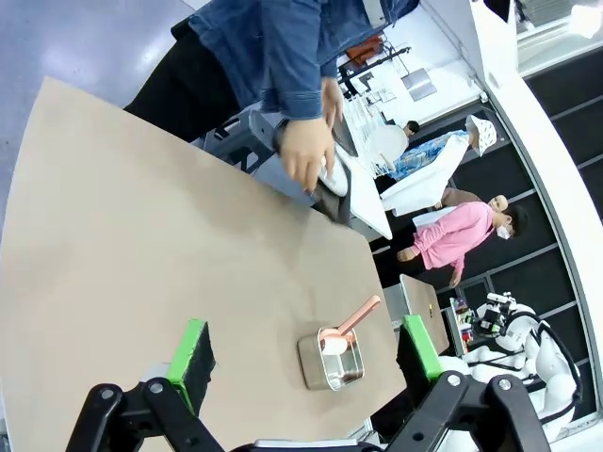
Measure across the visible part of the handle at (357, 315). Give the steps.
Physical size ~ 10.8 cm
Edge pixels: (339, 333), (378, 297)
Size in pixels = sqrt((378 - 339)**2 + (333 - 297)**2) = 53 px
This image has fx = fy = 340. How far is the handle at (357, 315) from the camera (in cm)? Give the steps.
Distance from the camera = focal length * physical size / size in pixels = 340 * 10.8 / 53 = 69.3 cm
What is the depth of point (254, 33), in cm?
62.1
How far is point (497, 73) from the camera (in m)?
3.65
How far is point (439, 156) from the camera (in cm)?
198.5
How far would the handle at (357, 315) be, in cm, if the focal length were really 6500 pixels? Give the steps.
Distance from the camera = focal length * physical size / size in pixels = 6500 * 10.8 / 53 = 1324.5 cm
